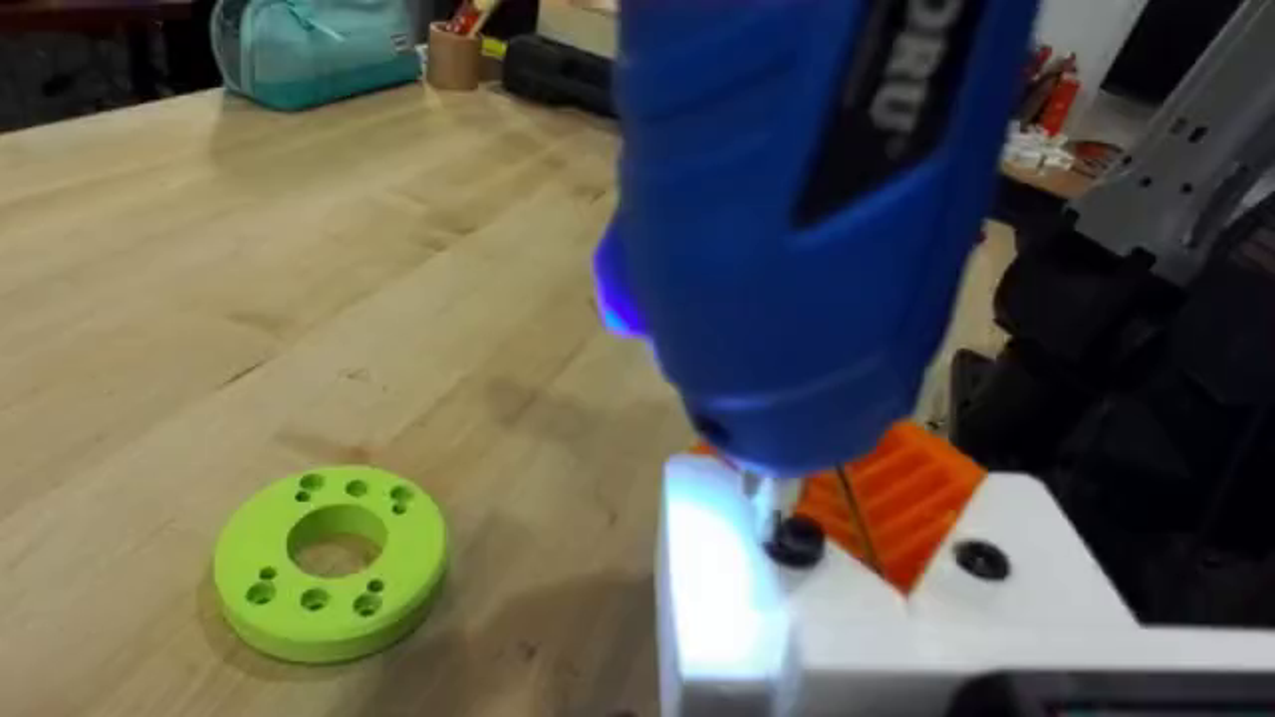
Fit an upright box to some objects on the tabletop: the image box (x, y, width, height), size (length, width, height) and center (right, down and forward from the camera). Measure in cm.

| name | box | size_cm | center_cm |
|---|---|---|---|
| lime green plastic ring | [213, 466, 233, 197] | [8.7, 8.4, 2.1] | [-12.5, 8.6, 30.1] |

